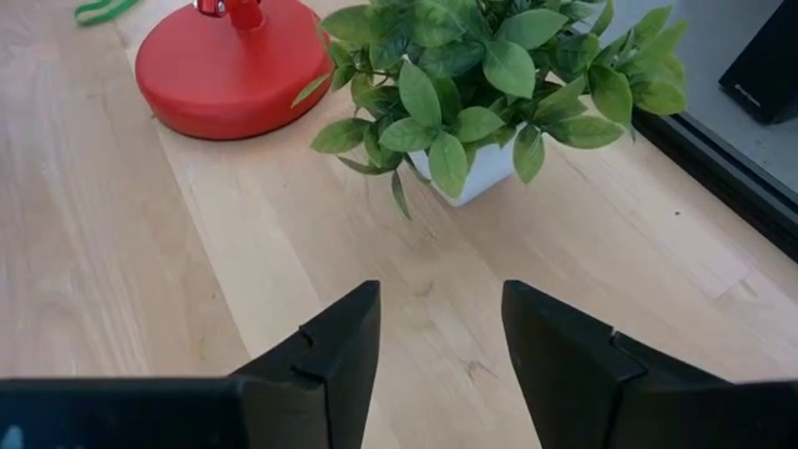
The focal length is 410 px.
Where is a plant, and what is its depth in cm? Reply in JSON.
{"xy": [447, 62], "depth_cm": 14.8}
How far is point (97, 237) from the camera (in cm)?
24.8
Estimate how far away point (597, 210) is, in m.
0.26
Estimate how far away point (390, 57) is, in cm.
15.8
